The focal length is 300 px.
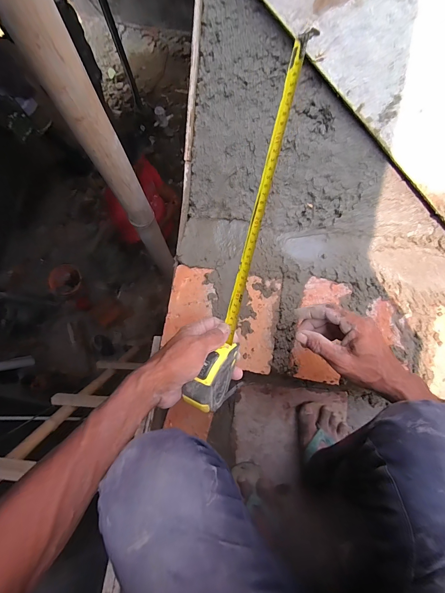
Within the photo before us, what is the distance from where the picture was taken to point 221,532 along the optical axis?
0.272m

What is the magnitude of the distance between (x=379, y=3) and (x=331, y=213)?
0.299 metres

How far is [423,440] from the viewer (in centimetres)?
24.4

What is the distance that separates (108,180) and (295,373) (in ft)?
1.741

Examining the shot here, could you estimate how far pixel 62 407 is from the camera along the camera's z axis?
54.55 inches

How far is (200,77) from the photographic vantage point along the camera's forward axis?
504 millimetres

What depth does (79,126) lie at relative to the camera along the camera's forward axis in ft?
1.537

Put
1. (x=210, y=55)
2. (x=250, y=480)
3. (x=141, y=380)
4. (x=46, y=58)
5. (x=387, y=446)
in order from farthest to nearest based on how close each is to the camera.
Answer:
1. (x=250, y=480)
2. (x=210, y=55)
3. (x=46, y=58)
4. (x=141, y=380)
5. (x=387, y=446)

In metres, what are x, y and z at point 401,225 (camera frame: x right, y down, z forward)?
(0.338, -0.133, 0.562)

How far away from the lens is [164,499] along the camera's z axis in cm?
25.0

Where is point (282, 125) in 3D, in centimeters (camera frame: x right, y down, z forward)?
(6.9, -19.7, 34.1)

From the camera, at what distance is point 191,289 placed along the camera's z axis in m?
0.577

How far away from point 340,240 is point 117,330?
8.063 ft

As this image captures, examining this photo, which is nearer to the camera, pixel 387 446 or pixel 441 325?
pixel 387 446

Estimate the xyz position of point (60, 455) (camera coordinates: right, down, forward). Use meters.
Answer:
(-0.151, 0.149, 0.278)

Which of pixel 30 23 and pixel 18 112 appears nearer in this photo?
pixel 30 23

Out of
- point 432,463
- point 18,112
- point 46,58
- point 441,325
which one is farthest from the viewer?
point 18,112

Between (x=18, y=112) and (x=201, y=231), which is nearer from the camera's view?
(x=201, y=231)

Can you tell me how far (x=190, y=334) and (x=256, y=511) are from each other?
0.434 m

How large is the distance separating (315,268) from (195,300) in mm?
239

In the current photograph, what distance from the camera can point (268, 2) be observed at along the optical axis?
437mm

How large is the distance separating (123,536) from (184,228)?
1.541 feet

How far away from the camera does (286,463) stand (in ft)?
2.130
